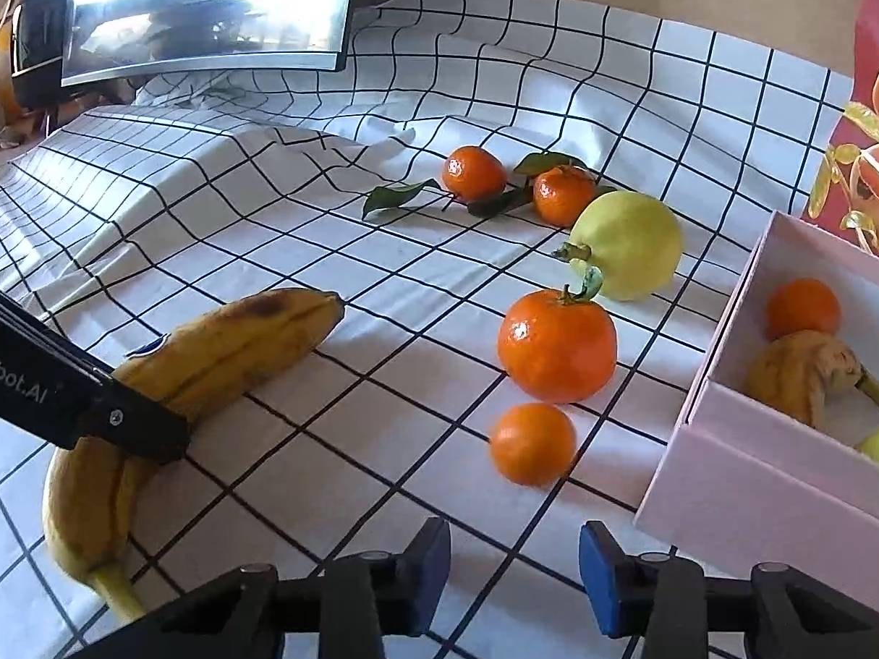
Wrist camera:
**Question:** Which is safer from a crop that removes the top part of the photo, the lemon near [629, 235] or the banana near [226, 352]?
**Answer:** the banana

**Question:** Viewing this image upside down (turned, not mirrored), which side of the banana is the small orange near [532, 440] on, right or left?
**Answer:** left

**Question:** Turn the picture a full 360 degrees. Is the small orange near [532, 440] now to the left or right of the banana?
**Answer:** right

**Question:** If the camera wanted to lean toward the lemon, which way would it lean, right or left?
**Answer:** right

